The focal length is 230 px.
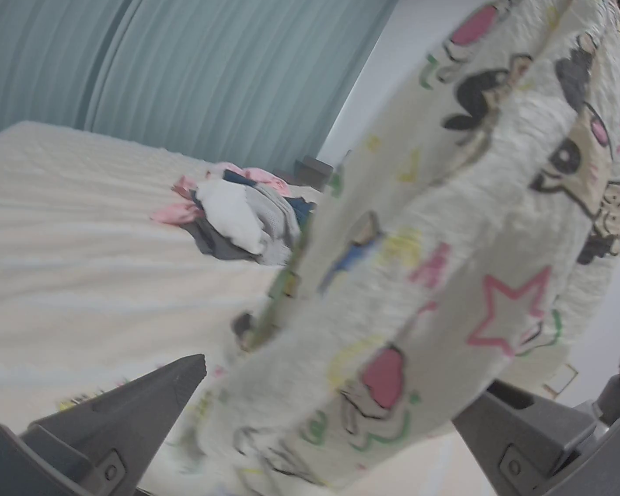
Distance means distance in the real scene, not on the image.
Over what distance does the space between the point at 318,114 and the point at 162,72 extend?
123.5 centimetres

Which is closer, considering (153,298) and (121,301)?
(121,301)

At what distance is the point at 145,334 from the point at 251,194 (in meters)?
0.300

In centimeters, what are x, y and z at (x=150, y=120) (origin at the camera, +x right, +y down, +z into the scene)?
(-84.4, -67.3, 93.1)

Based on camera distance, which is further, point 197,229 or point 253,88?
point 253,88

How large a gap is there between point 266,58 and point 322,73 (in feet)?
1.700

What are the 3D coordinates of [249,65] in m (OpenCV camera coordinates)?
(-0.367, -1.109, 1.113)

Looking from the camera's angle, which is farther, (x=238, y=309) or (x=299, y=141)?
(x=299, y=141)

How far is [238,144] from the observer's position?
55.46 inches

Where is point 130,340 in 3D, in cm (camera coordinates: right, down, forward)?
(-16.2, 8.4, 16.0)

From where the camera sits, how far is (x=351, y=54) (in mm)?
1509

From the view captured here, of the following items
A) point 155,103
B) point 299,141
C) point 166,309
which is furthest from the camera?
point 299,141

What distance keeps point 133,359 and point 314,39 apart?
192.9 cm

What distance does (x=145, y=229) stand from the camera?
1.023 feet

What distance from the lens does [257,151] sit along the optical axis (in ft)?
5.080

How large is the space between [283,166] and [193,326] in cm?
179.5

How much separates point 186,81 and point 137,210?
1.072 meters

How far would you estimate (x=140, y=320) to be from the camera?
18.4cm

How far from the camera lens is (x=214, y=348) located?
0.206 m

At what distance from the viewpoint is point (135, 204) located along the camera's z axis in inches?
14.23

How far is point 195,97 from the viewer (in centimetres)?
102.9

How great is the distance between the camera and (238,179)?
1.590 ft

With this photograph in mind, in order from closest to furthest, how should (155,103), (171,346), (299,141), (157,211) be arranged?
(171,346), (157,211), (155,103), (299,141)
